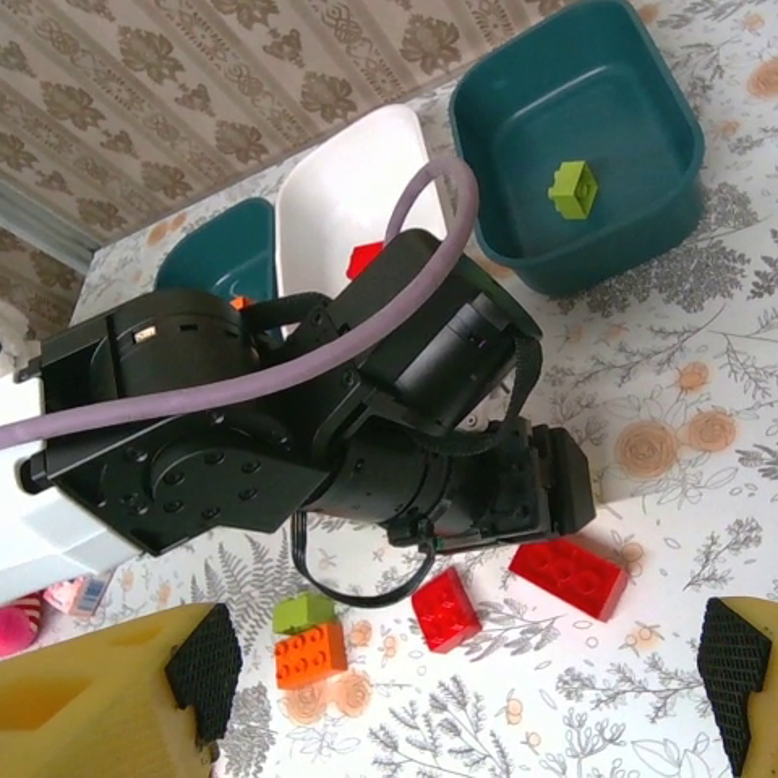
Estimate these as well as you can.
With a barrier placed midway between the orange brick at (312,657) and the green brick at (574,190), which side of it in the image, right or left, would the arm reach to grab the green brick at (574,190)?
right

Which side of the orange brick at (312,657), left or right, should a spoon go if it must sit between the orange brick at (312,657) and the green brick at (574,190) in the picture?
right

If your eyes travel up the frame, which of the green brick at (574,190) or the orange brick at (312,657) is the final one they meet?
the green brick

